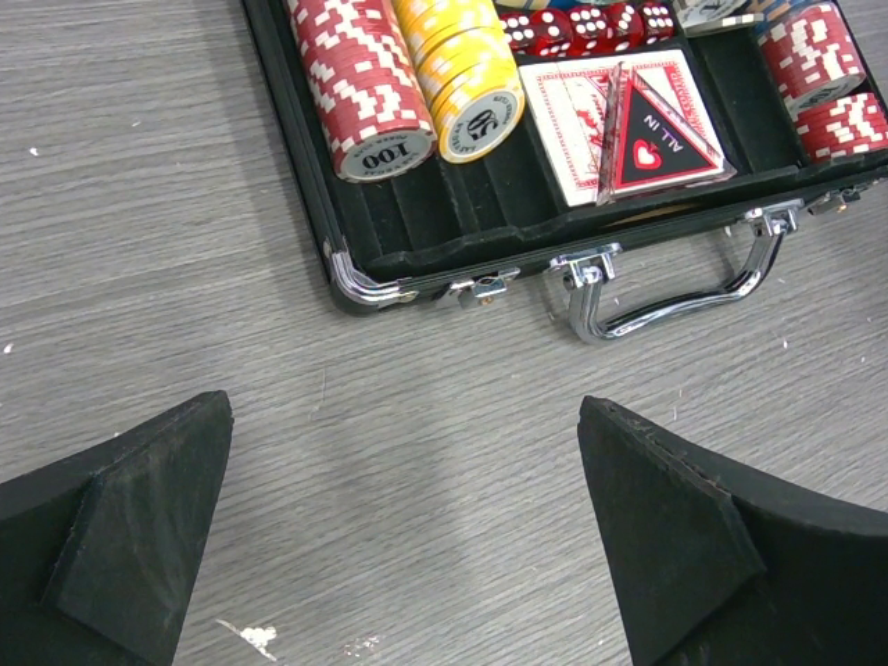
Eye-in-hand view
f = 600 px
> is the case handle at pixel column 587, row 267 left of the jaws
no
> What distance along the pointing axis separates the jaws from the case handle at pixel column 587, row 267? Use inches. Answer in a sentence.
Along the tool axis, the case handle at pixel column 587, row 267 sits beyond the tool tip by 3.4 inches.
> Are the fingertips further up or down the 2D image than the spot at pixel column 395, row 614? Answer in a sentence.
The fingertips are further up in the 2D image.
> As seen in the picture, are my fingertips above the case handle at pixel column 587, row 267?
No.
